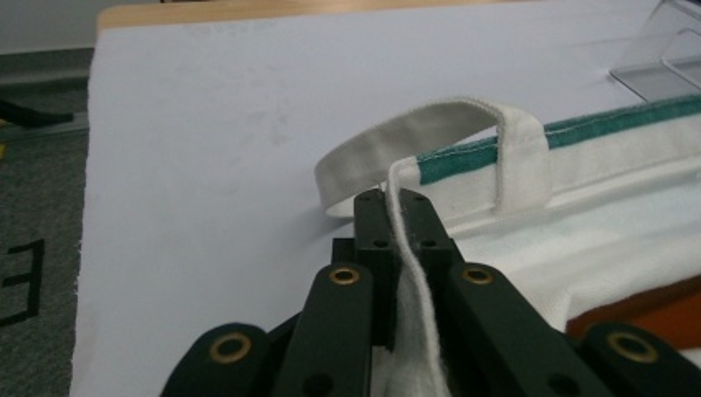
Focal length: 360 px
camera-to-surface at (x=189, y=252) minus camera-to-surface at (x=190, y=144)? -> -5.0 centimeters
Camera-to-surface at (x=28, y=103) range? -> 114.3 centimeters
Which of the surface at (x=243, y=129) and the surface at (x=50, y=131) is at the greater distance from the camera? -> the surface at (x=50, y=131)
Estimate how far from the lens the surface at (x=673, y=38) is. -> 31.5 centimeters
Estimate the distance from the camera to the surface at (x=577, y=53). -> 39.3 centimeters
